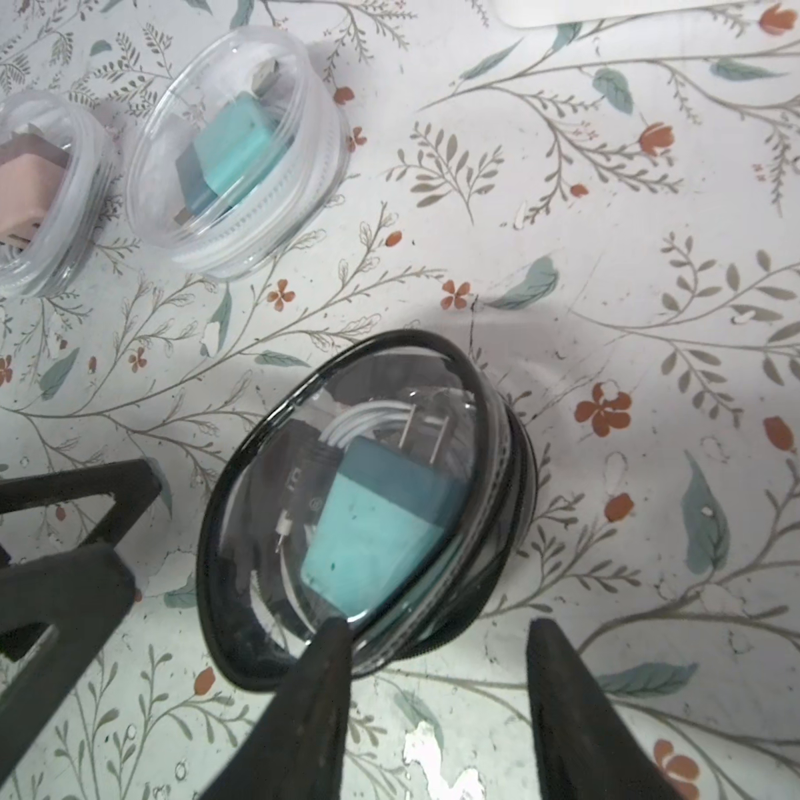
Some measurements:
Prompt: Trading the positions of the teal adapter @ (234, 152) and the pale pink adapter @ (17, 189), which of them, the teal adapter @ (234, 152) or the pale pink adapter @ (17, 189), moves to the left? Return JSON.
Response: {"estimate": "the teal adapter"}

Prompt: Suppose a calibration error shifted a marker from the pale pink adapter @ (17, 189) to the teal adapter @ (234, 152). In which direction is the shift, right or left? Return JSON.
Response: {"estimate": "right"}

